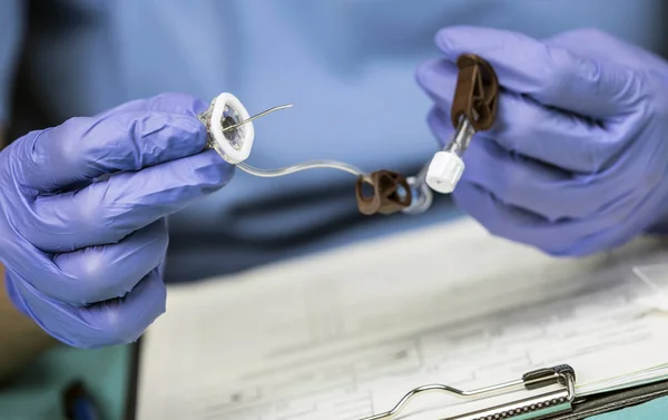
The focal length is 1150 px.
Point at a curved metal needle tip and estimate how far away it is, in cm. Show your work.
Position in the image: (258, 116)
Edges: (223, 130), (293, 104)
Size in the image = sqrt((293 - 223)^2 + (130 - 104)^2) = 75 px
Physical size: about 2.9 cm
Depth = focal length * physical size / size in the image = 1150 * 2.9 / 75 = 44.5 cm
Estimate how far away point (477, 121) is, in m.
0.491
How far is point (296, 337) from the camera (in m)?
0.567
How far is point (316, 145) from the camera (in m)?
0.607
